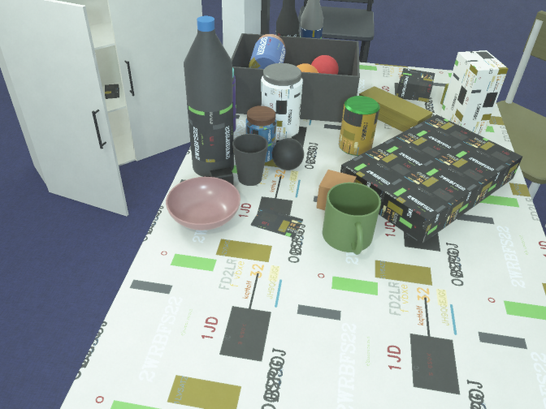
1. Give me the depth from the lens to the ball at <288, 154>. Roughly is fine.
1.01 meters
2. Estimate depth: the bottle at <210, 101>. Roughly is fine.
0.91 meters
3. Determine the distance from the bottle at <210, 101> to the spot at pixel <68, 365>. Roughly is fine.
1.22 meters
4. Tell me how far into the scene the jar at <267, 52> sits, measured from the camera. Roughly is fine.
1.17 meters
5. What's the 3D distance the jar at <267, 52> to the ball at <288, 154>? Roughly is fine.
0.31 meters
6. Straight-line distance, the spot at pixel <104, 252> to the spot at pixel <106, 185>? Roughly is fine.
0.30 meters
